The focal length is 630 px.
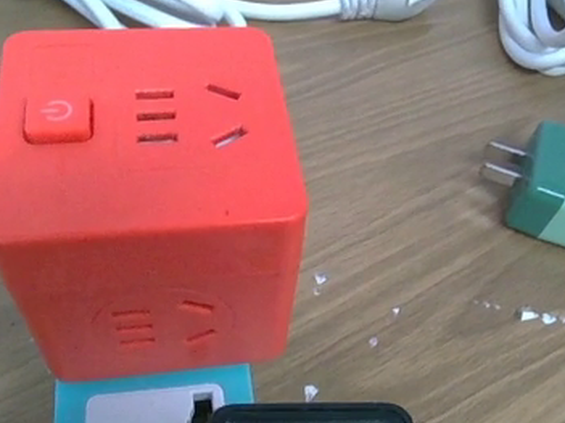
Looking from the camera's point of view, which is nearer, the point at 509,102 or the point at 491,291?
the point at 491,291

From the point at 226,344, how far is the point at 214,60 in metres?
0.065

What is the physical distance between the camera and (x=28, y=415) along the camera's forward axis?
0.180 metres

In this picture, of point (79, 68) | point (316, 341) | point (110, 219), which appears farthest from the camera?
point (316, 341)

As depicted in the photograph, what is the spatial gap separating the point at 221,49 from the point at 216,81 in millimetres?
11

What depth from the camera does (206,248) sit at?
0.120m

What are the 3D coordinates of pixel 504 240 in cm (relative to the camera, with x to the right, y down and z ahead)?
(8.5, 1.1, 23.7)

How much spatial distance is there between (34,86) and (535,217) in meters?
0.174

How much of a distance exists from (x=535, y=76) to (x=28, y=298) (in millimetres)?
258

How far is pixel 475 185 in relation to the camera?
0.830 feet

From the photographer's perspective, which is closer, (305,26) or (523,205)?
(523,205)

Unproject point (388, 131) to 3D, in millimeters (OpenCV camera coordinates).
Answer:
(45, -33, 267)

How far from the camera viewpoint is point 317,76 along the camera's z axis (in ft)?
0.932

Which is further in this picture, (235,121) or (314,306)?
(314,306)

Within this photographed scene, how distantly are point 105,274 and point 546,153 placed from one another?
0.173 metres

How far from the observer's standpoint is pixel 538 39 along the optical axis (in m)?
0.292

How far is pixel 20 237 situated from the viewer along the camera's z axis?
11.1 cm

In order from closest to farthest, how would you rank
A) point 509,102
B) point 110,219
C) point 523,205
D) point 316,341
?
point 110,219 < point 316,341 < point 523,205 < point 509,102

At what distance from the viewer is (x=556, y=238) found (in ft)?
0.760

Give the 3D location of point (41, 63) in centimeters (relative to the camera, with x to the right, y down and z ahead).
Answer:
(-5.1, -3.1, 13.8)

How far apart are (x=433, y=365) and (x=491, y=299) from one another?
36 millimetres

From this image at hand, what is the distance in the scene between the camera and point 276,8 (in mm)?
299

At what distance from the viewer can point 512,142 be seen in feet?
0.887
